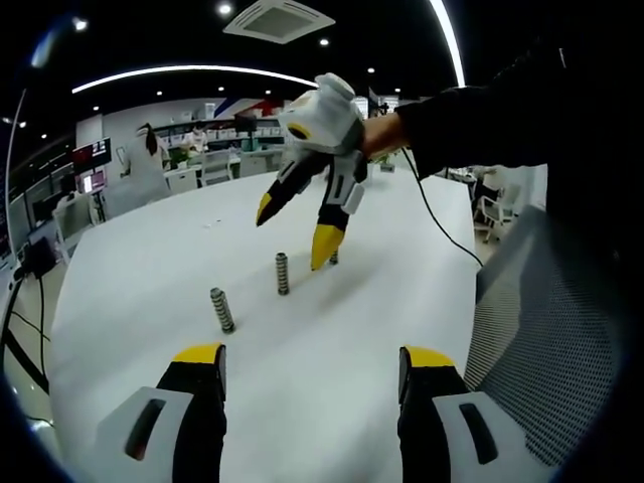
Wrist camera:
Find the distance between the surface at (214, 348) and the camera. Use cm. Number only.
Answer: 9.2
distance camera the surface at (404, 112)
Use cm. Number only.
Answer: 21.0
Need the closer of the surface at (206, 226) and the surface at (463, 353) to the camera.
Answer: surface at (463, 353)
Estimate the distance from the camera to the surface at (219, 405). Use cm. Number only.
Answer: 6.7
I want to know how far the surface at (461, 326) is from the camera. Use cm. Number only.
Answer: 21.7
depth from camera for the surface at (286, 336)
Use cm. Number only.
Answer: 21.8
